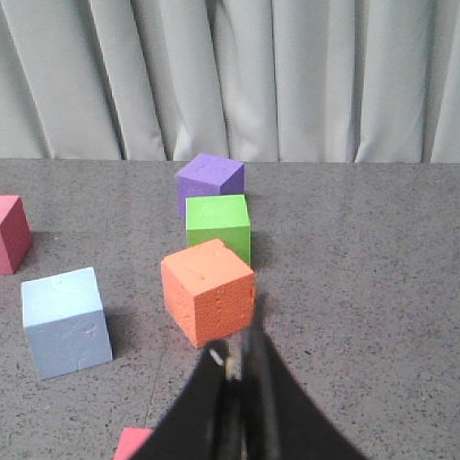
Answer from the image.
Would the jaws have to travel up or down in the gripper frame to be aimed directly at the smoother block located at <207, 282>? The gripper should go down.
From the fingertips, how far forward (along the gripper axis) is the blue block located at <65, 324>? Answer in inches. 11.2 inches ahead.
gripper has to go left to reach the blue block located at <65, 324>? Yes.
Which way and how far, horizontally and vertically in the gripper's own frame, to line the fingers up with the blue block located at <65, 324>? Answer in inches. It's 5.2 inches to the left and 6.0 inches down in the gripper's frame.
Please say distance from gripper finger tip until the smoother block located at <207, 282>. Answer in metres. 0.346 metres.
